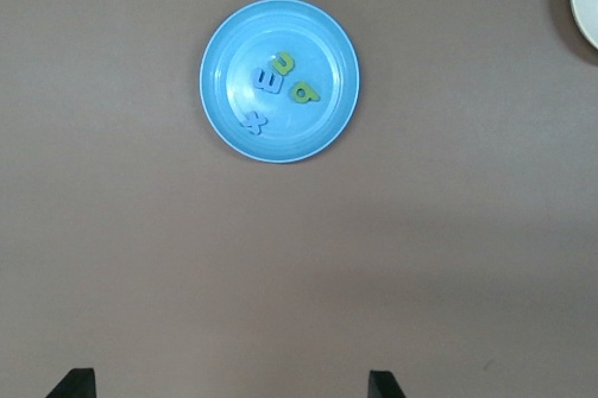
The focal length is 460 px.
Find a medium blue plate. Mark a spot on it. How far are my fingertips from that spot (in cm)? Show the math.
Where the fingertips would meet: pixel (231, 396), depth ≈ 16.4 cm
Medium blue plate: pixel (328, 45), depth ≈ 57.7 cm
Ahead = object depth - fingertip depth = 57.7 - 16.4 = 41.3 cm
Right of the fingertips ≈ 9.6 cm
Down from the fingertips ≈ -28.4 cm
Straight-line distance = √(ahead² + right² + down²) = √(41.3² + 9.6² + (-28.4)²) = 51.0 cm
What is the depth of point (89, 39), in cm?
59.9
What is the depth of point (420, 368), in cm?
65.5
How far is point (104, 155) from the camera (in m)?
0.624
